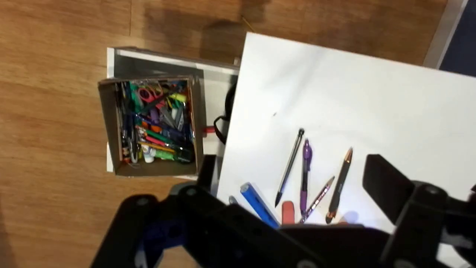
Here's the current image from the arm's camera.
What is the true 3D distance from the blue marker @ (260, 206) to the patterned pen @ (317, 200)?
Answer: 0.10 metres.
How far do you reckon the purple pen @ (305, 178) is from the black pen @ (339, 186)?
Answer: 0.06 metres.
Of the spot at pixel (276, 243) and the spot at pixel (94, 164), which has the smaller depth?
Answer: The spot at pixel (276, 243).
